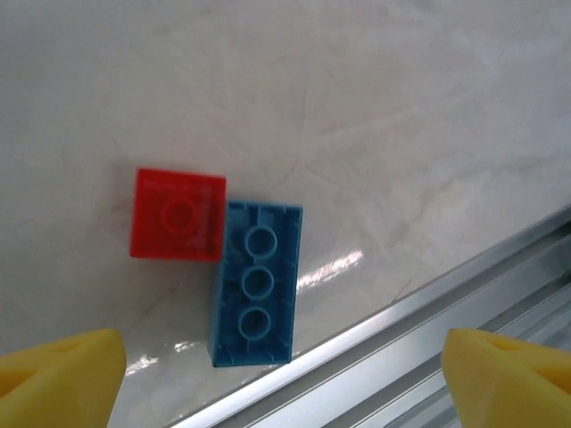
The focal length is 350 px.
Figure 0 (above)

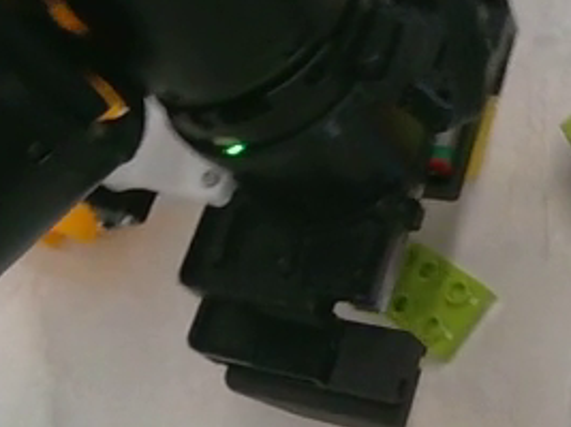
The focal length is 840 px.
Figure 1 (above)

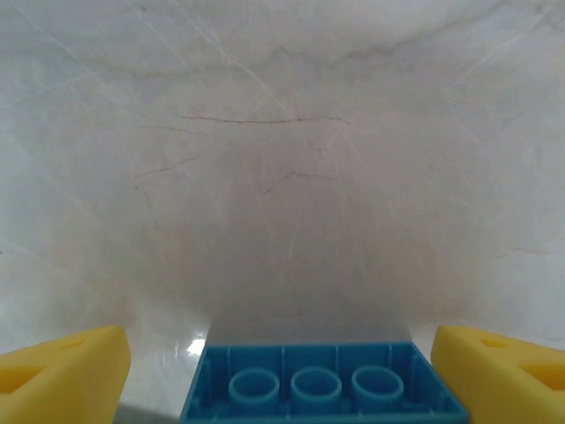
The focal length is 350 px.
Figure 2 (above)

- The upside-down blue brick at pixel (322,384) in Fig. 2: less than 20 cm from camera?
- Yes
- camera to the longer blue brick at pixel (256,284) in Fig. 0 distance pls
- 13.7 cm
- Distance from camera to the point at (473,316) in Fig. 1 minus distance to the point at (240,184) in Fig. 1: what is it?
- 8.0 cm
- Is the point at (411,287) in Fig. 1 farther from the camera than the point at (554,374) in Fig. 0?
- Yes
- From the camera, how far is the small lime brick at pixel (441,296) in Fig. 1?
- 30.9 cm
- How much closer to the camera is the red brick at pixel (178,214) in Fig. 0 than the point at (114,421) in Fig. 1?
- 26.2 cm
